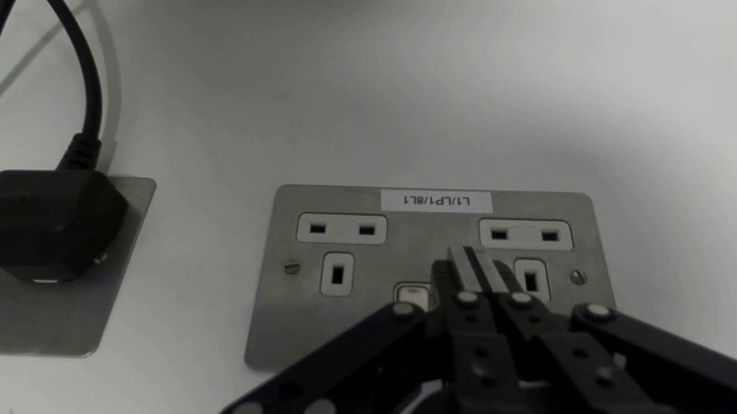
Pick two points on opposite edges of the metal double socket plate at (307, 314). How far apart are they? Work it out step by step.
True span: about 15.1 cm
Edges: (258, 282), (594, 219)
Span in pixels = sqrt((594 - 258)^2 + (282 - 219)^2) = 342 px
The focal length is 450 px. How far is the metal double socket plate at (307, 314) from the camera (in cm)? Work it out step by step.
Distance from the camera = focal length * true span / span in pixels = 450 * 15.1 / 342 = 19.9 cm
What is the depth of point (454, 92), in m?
0.24
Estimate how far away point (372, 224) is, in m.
0.20
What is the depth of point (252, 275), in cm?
19.3
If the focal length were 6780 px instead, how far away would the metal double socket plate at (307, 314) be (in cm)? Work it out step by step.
Distance from the camera = focal length * true span / span in pixels = 6780 * 15.1 / 342 = 299.4 cm
